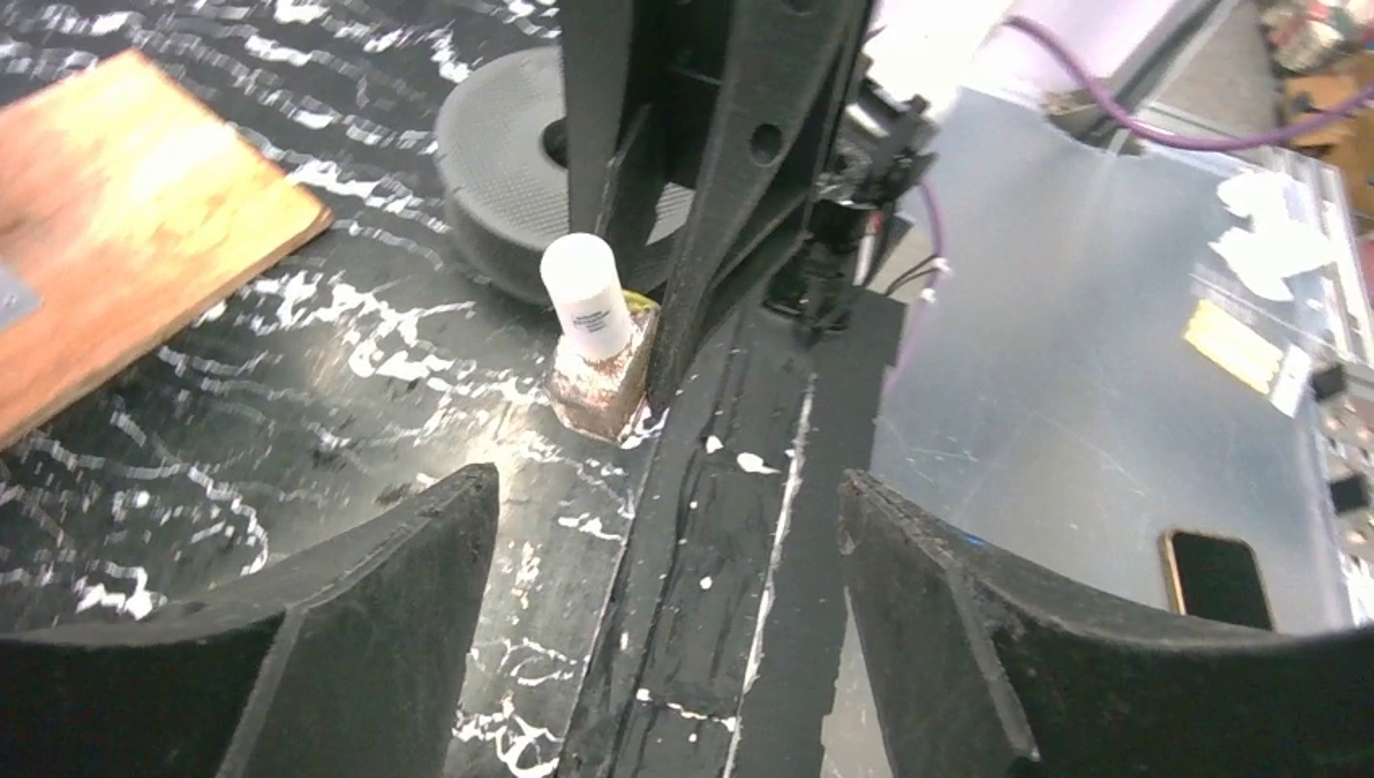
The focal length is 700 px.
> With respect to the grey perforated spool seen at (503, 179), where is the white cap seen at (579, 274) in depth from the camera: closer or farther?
closer
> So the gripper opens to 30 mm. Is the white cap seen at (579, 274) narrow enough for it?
yes
